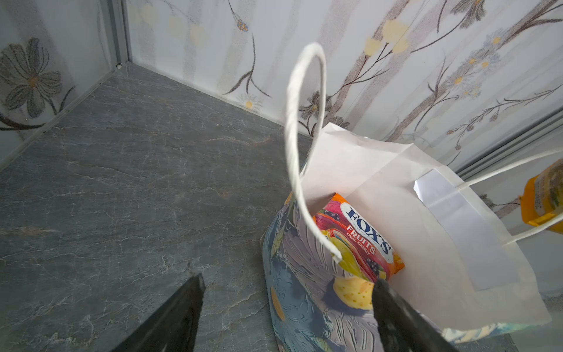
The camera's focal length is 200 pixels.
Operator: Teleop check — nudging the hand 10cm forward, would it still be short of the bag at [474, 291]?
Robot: No
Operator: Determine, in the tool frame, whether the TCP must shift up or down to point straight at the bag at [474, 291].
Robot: down
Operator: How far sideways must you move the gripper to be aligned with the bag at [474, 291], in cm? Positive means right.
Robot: +19.2
